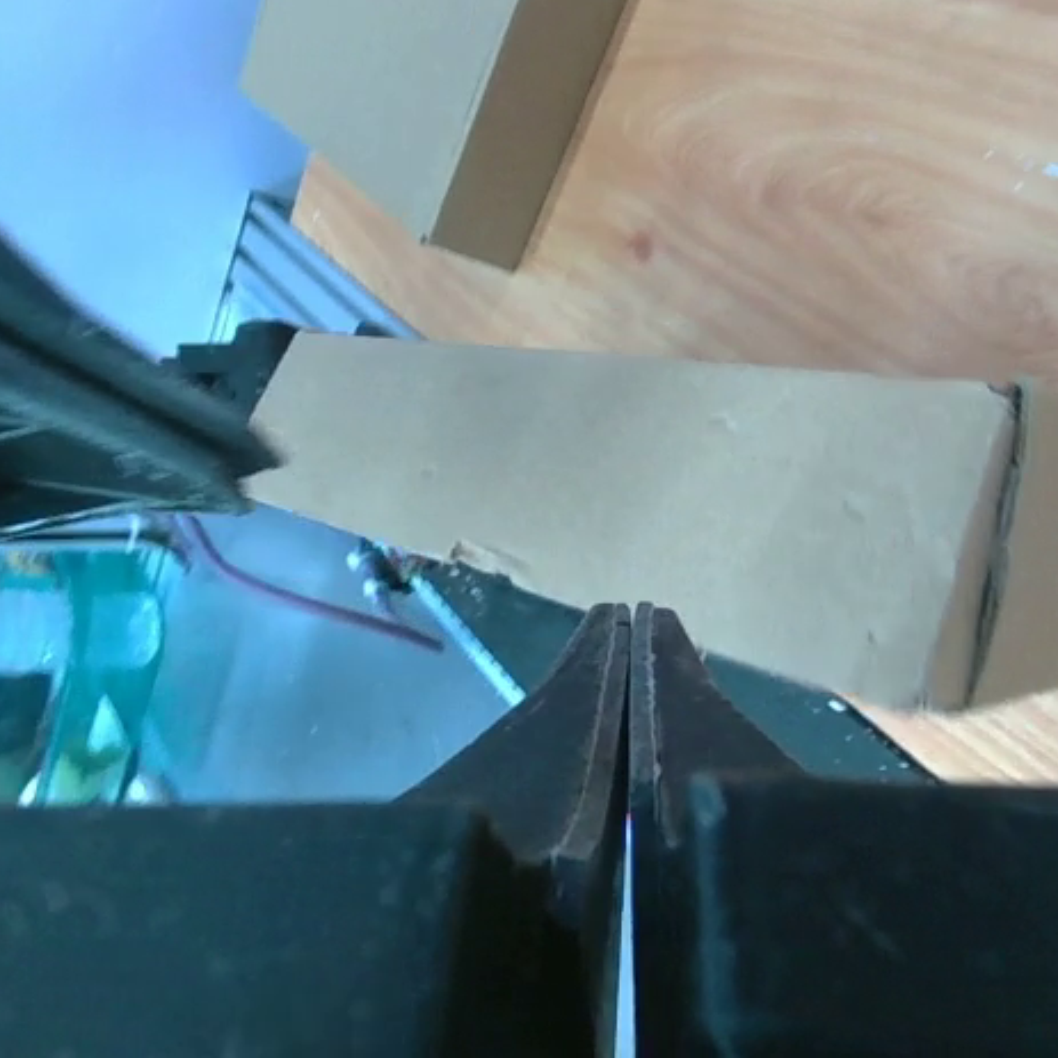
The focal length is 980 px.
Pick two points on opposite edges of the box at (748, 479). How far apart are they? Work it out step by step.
Real span ≈ 5.9 cm
Opposite edges: (735, 656), (757, 369)
Apparent span = √((757 − 735)² + (656 − 369)²) = 288 px
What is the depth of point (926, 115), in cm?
37.7
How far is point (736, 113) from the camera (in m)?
0.440
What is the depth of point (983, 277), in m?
0.361
